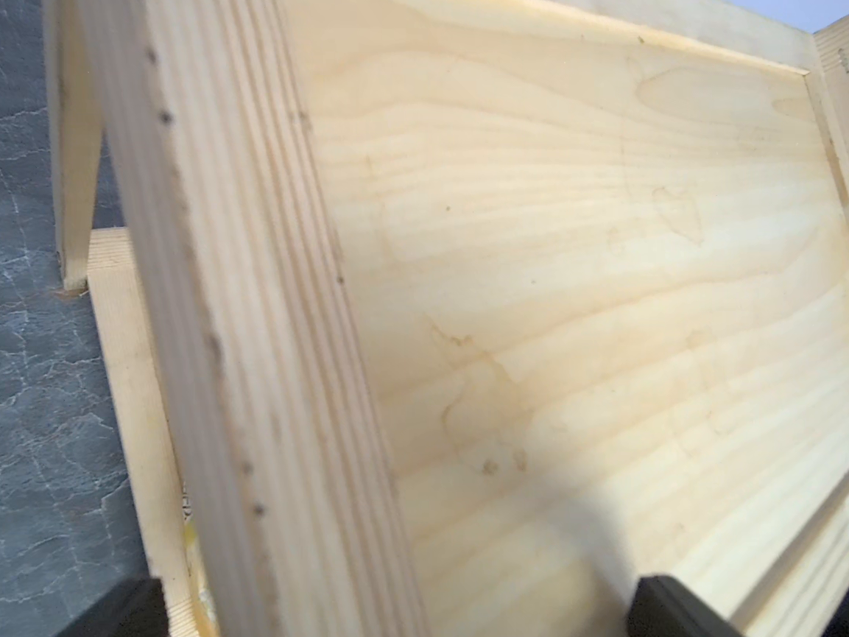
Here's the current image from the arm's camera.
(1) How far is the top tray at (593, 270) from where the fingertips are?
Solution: 7.7cm
